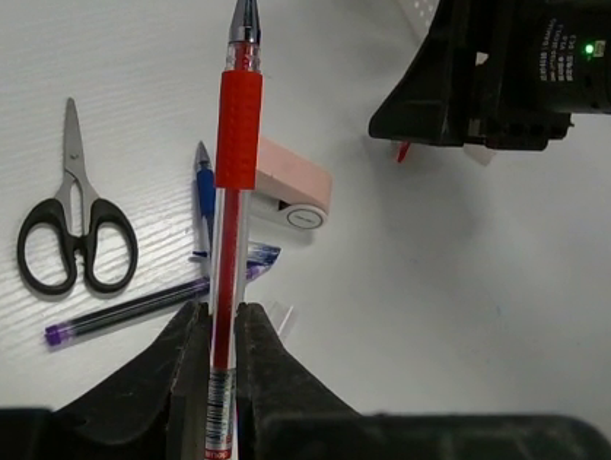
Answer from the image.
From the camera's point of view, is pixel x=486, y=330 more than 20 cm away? Yes
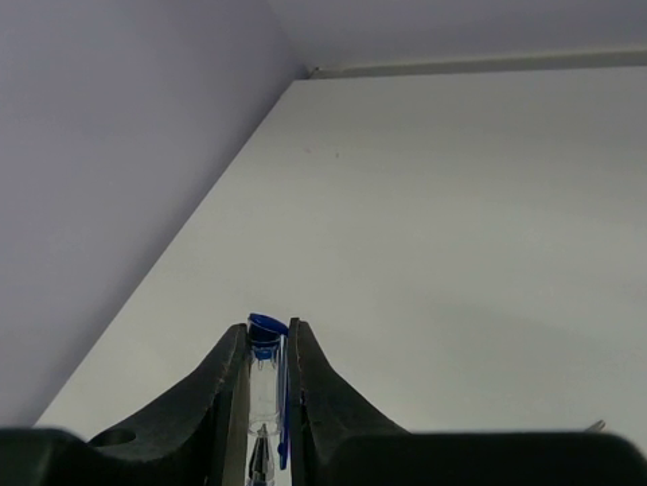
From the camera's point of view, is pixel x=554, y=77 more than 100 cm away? No
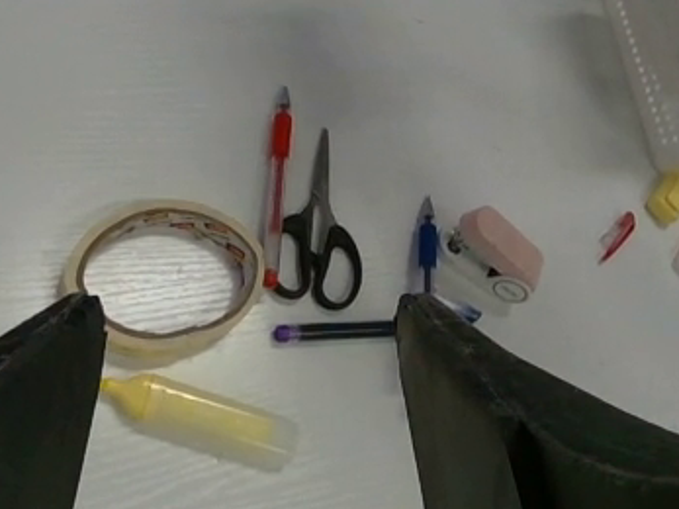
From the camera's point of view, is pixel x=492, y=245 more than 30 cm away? Yes
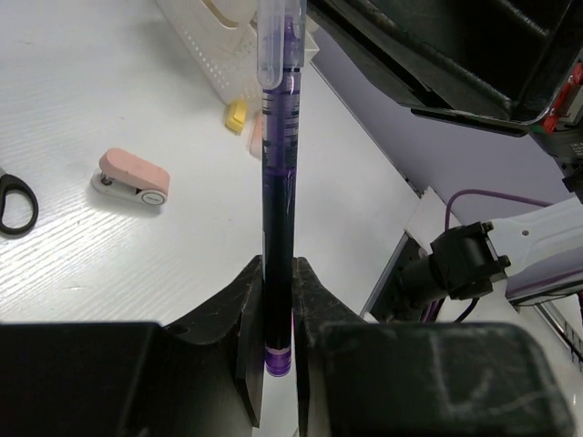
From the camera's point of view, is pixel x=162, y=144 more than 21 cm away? Yes
